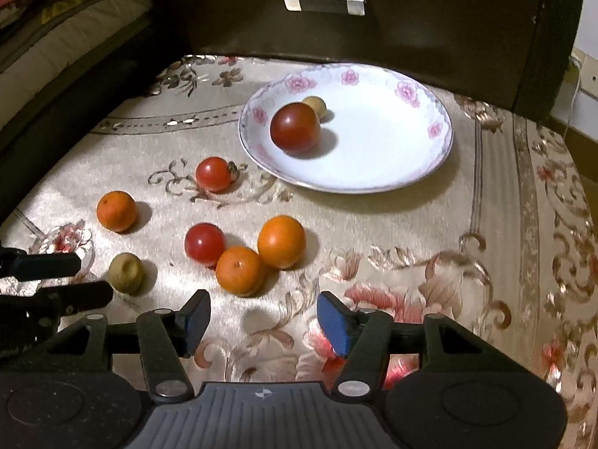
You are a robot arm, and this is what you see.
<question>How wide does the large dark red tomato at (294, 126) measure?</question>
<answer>Roughly 3.9 cm</answer>
